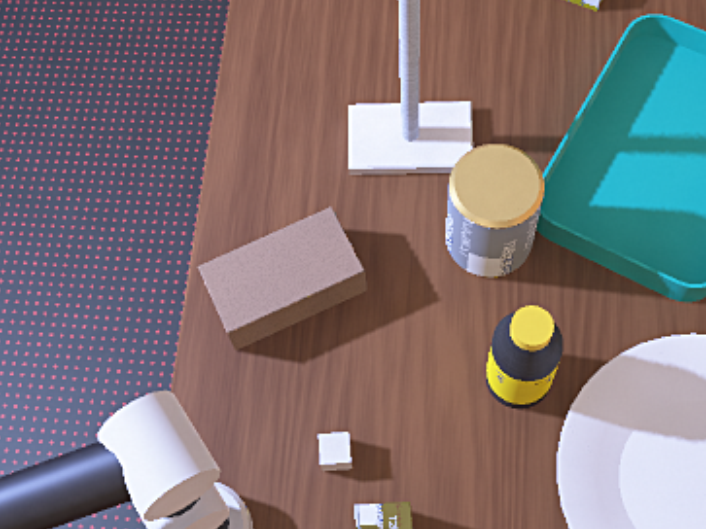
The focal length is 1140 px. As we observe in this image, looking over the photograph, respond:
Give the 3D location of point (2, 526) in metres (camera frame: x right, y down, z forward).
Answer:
(-0.211, 0.158, 0.683)

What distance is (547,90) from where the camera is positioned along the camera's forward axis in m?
1.051

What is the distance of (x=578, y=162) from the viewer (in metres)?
1.018

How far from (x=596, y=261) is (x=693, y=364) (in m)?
0.117

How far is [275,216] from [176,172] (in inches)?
42.42

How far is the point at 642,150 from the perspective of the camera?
101.9 centimetres

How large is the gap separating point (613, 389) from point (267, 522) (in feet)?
0.969

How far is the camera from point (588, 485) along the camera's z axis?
0.900m

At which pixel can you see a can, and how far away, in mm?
(493, 209), 887 mm

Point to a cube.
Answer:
[335, 452]

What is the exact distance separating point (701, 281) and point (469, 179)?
0.742ft

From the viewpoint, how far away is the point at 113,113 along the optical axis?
2.110 metres

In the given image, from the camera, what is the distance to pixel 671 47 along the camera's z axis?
1.058 meters

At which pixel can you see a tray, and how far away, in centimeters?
(671, 156), 101.6 centimeters

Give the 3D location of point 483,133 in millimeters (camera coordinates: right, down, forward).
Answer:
(118, -119, 1037)

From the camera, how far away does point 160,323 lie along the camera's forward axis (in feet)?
6.380

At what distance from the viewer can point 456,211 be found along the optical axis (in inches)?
35.42
